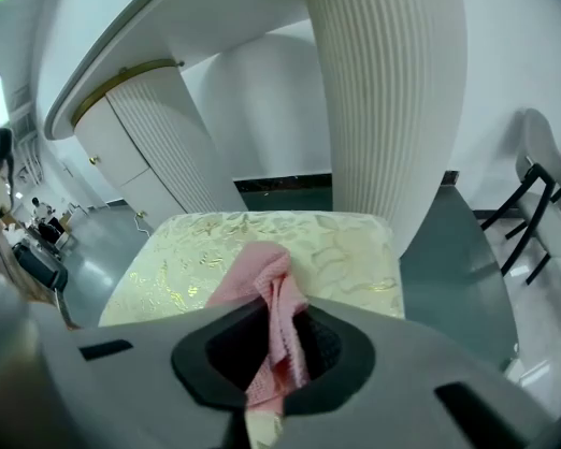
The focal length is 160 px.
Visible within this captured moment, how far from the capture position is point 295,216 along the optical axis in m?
0.174

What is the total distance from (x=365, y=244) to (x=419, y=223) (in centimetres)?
36.7

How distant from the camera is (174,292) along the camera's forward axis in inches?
5.87

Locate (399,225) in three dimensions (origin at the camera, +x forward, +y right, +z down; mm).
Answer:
(347, 290, 5)

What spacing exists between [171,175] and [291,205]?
583mm

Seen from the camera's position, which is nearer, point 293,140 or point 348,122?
point 348,122

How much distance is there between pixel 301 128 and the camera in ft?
2.129

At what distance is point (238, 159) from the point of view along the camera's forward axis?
847 mm

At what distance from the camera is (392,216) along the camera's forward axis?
13.09 inches

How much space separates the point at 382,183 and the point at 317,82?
0.509m

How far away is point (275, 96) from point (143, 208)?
0.662 m

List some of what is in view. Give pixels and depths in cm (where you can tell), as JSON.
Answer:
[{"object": "fluted pedestal", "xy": [387, 84], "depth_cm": 15.4}, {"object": "cushioned seat", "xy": [350, 240], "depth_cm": 14.3}, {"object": "pink cloth", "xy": [265, 272]}]

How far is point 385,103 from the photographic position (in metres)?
0.177

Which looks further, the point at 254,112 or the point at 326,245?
the point at 254,112

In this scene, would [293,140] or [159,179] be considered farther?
[293,140]

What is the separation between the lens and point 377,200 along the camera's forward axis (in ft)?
1.053

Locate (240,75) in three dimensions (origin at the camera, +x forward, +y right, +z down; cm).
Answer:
(50.5, -16.5, -61.7)

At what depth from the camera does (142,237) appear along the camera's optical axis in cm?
106.5
